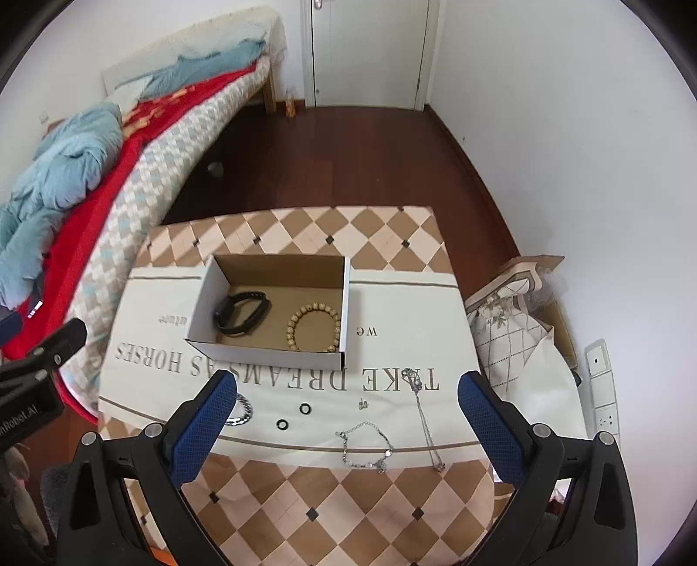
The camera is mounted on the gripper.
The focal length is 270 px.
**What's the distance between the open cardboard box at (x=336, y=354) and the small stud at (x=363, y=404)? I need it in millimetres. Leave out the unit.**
83

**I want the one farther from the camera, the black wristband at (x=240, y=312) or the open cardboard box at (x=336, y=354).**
black wristband

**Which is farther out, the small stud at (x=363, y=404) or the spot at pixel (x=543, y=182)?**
spot at pixel (x=543, y=182)

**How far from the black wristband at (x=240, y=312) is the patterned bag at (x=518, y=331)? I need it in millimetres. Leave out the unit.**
664

